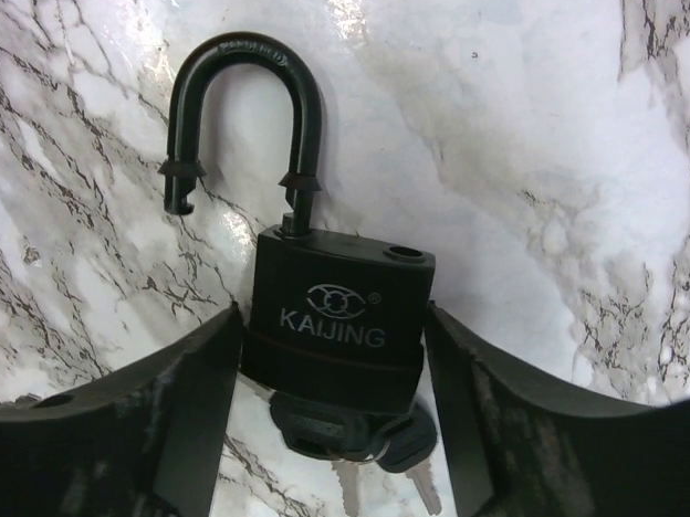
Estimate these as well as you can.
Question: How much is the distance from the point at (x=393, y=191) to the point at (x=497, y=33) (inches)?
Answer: Around 2.1 in.

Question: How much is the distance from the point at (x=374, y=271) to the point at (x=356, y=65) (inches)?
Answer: Around 2.4 in.

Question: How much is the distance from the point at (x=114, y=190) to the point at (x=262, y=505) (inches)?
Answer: Around 5.7 in.

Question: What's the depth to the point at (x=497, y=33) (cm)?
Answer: Around 12.0 cm.

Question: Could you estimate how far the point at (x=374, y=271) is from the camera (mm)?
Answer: Around 120 mm.

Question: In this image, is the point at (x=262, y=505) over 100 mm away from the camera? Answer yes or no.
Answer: Yes.

